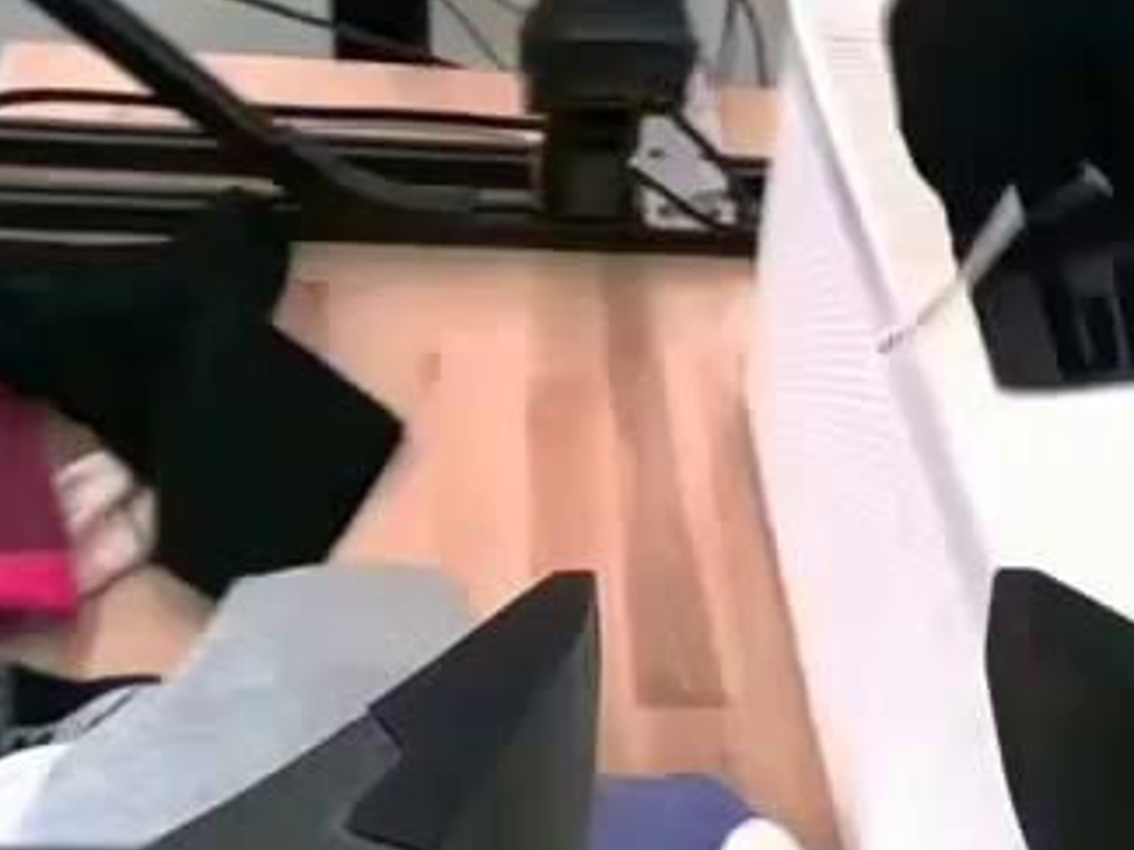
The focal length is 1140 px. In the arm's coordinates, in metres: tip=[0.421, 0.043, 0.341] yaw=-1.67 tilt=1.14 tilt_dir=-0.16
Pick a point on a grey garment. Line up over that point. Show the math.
Grey garment: pixel (246, 708)
Where the gripper would land: below the image
Error right in the image ~ -0.119 m
Error up in the image ~ 0.123 m
Image right, in the arm's axes = (cos(yaw), sin(yaw)) = (cos(-1.67), sin(-1.67)) = (-0.099, -0.995)
Image up, in the arm's axes = (-sin(yaw), cos(yaw)) = (0.995, -0.099)
Move = error right * image right + error up * image up = -0.119 * (-0.099, -0.995) + 0.123 * (0.995, -0.099) = (0.134, 0.106) m
New position = tip + move = (0.421, 0.043) + (0.134, 0.106) = (0.555, 0.149) m
Distance to move = sqrt(0.134**2 + 0.106**2) = 0.171 m
Lined up to begin with (within 0.02 m)? 0.171 >= 0.02, so no
